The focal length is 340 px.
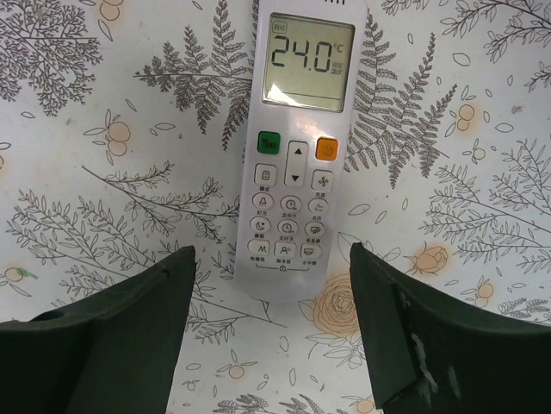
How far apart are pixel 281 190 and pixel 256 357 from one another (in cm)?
10.8

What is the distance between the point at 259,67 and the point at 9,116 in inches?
4.64

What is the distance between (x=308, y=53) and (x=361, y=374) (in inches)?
7.42

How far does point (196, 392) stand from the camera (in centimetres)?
20.3

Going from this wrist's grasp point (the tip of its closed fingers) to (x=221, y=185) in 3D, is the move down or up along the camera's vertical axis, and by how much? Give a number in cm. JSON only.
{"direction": "up", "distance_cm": 3.2}

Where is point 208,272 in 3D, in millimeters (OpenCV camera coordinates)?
(-37, 33, 184)

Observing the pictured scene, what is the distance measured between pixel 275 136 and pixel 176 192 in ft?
0.20

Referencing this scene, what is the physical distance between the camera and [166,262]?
120 mm

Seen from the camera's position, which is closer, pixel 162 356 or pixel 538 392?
pixel 538 392

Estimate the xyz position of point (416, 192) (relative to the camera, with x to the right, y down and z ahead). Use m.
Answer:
(0.077, -0.010, 0.186)

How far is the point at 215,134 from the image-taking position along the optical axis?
0.17 meters

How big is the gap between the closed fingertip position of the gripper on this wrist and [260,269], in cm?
2.5

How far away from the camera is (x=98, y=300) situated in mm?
87

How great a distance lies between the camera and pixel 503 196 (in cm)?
19.2

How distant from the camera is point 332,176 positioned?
0.16 m

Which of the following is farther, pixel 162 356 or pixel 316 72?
pixel 316 72

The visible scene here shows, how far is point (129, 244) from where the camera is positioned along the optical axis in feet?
0.58

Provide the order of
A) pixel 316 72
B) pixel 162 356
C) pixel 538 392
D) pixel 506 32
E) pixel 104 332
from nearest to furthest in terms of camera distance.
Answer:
pixel 538 392
pixel 104 332
pixel 162 356
pixel 316 72
pixel 506 32

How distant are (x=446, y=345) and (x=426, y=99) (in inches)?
5.66

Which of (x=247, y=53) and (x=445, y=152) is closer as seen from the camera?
(x=247, y=53)

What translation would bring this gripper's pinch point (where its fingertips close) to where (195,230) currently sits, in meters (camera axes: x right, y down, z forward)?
(-0.041, -0.009, 0.028)

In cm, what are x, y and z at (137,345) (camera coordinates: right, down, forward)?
(-3.6, 3.5, 8.8)

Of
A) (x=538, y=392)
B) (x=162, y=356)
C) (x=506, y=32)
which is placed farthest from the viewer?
(x=506, y=32)

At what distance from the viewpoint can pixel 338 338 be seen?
0.669 feet

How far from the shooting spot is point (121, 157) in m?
0.17

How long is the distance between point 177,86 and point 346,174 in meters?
0.10

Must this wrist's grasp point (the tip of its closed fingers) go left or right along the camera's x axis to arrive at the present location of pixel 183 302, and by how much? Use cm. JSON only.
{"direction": "left", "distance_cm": 3.4}
